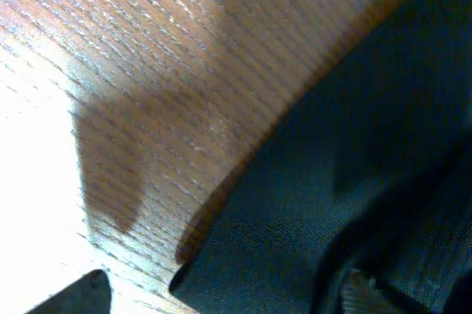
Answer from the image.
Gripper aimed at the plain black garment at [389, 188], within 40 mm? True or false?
false

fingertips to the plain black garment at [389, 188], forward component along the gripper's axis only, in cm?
3.2 cm

